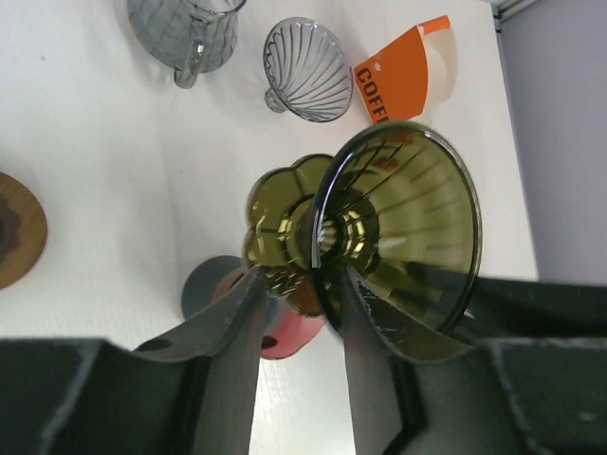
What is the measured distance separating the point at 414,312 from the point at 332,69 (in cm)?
31.4

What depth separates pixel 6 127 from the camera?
307 mm

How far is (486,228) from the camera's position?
0.655 meters

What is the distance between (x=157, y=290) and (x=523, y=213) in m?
0.683

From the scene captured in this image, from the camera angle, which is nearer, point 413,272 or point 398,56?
point 413,272

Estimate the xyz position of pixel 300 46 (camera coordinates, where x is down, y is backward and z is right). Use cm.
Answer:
(-19.8, -39.7, -0.7)

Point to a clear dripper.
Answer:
[309,71]

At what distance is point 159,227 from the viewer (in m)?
0.366

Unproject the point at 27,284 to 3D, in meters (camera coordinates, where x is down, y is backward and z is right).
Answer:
(0.045, -0.306, -0.233)

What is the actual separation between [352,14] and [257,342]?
537 millimetres

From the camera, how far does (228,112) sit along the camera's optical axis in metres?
0.414

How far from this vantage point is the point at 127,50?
36.2 cm

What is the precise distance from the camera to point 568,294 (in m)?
0.175

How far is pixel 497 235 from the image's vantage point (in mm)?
671

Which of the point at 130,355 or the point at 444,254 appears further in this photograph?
the point at 444,254

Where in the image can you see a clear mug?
(185, 32)

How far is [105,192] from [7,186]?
0.241 ft

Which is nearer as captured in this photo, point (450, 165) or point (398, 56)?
point (450, 165)

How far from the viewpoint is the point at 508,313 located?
18.6 cm
